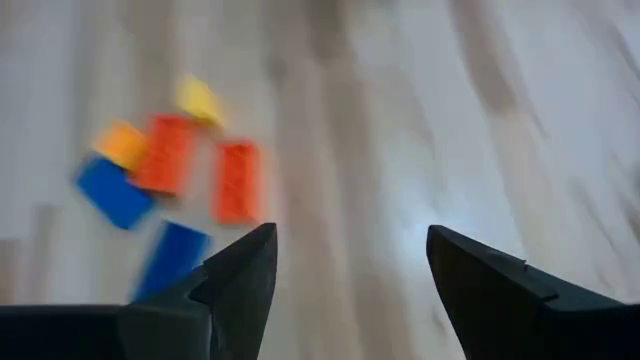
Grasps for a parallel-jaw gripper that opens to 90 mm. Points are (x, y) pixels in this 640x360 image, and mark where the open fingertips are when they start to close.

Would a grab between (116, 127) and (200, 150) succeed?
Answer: Yes

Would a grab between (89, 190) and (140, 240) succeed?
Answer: No

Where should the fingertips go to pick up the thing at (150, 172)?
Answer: [[130, 119], [195, 165]]

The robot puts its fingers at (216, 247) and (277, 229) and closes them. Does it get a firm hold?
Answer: No

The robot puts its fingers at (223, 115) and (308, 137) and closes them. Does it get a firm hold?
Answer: No

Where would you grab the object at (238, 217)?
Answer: [[212, 185], [271, 181]]

